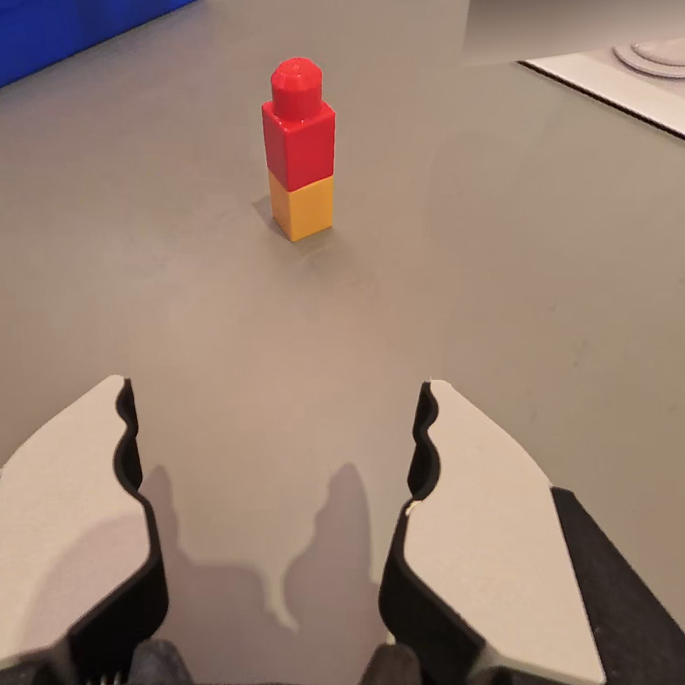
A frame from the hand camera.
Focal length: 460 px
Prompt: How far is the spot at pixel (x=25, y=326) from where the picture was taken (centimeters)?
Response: About 27.4 cm.

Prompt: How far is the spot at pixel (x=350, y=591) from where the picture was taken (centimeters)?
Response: About 19.3 cm.

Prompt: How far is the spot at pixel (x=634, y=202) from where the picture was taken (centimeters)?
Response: About 34.9 cm.

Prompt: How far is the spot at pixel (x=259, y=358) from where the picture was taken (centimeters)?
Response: About 26.6 cm.

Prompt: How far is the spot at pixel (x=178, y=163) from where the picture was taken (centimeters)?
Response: About 37.2 cm.

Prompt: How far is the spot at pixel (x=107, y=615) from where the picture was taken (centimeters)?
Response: About 5.5 cm.

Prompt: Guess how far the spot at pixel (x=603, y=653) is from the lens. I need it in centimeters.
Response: About 6.1 cm.

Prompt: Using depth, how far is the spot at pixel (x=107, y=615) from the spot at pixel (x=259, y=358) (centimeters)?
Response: About 21.3 cm.

